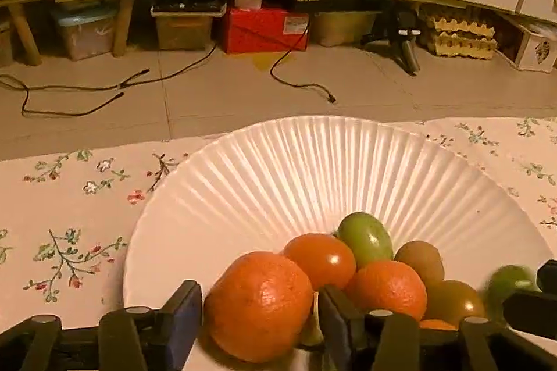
I'm curious how wide the large orange at pixel 258,308 is. Round it. Write numbers in words.
four centimetres
Which is nearer to us in this shot, the large orange at pixel 258,308 or the white ribbed plate at pixel 271,182?
the large orange
